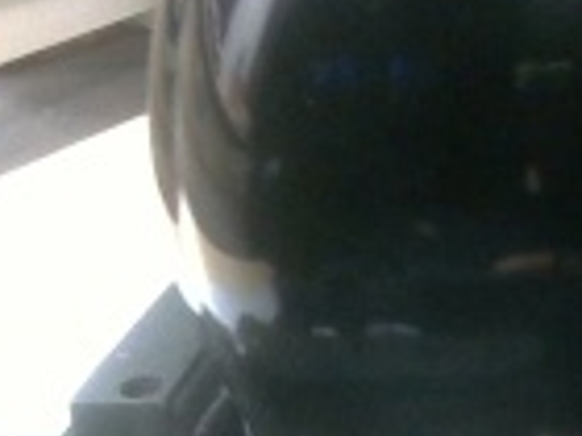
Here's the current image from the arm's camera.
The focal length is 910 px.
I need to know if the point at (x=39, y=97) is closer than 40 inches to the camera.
No
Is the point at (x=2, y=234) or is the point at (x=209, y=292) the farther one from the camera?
The more distant is the point at (x=2, y=234).
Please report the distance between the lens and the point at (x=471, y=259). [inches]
Somewhere near 2.0 inches.
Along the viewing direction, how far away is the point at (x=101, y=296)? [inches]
Its depth is about 12.1 inches.
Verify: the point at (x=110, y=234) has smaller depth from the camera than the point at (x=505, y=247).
No
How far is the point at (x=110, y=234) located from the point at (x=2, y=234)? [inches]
2.5 inches or so.
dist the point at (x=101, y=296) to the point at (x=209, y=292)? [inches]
That's roughly 9.8 inches.
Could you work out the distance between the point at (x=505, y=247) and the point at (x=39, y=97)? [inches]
Best guess: 79.7 inches.
